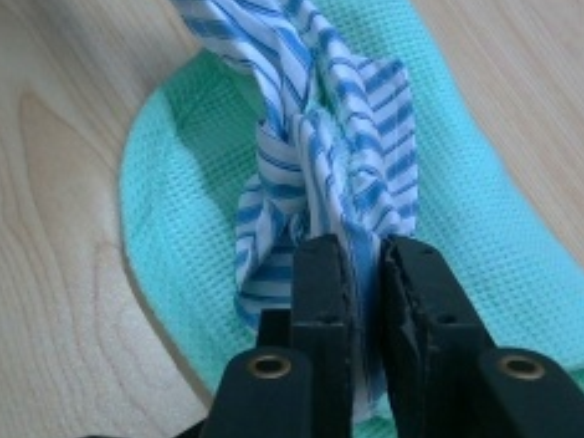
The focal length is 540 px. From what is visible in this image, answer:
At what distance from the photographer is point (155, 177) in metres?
0.164

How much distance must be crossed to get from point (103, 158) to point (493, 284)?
4.77 inches

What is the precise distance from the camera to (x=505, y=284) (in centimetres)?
15.2

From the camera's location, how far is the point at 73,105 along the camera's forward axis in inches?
6.79

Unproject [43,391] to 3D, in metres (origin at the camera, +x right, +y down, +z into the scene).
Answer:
(-0.060, 0.042, 0.130)

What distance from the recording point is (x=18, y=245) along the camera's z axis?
14.7 centimetres

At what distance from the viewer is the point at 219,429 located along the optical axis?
59 mm

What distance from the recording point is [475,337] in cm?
7.5

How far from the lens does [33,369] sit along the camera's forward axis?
13.2 cm

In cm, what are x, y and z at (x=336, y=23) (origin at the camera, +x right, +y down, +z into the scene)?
(1.5, -6.6, 18.5)

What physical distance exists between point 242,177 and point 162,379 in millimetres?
64

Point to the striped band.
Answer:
(311, 108)

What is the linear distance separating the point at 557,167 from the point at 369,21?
0.098 m

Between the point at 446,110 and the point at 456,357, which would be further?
the point at 446,110

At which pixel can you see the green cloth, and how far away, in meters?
(483,247), 0.157 meters

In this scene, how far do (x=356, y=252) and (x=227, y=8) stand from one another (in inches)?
2.58

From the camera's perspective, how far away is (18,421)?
0.412 ft

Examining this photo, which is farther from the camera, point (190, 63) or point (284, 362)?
point (190, 63)

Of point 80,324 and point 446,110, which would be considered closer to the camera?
point 80,324
